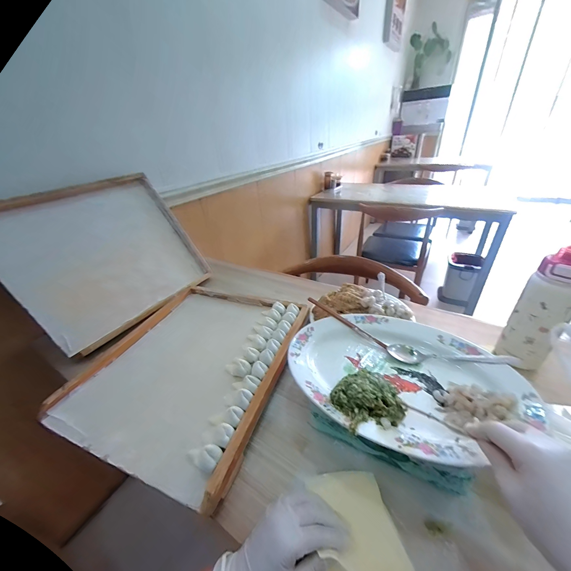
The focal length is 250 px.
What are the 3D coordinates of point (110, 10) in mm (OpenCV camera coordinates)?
(-400, -630, 572)

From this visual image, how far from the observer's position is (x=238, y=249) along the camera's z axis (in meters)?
1.560

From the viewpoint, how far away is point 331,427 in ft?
1.298

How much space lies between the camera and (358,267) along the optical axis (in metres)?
0.871

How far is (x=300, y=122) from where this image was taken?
64.96 inches

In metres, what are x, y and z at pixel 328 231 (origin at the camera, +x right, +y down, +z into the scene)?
(0.419, -0.520, 2.409)

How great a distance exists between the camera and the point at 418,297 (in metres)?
0.742

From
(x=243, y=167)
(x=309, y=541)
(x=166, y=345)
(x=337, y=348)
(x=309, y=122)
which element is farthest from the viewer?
(x=309, y=122)

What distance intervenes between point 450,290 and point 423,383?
5.812 feet

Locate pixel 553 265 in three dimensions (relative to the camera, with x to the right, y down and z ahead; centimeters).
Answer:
(42.0, -3.2, 39.2)

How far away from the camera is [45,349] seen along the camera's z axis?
0.701 meters

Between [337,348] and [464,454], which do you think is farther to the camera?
[337,348]

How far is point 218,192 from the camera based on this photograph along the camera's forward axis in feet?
4.024

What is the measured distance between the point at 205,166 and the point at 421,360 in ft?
3.943

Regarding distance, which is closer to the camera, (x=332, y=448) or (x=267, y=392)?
(x=332, y=448)

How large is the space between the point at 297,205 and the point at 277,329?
1.405 meters

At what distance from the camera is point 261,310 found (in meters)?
0.696

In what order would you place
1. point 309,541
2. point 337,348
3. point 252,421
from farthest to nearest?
point 337,348
point 252,421
point 309,541

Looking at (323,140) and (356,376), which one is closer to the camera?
(356,376)

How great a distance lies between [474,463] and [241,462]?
0.315 metres

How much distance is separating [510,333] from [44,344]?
1127 millimetres

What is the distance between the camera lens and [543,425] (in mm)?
303

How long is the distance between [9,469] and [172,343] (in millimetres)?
645
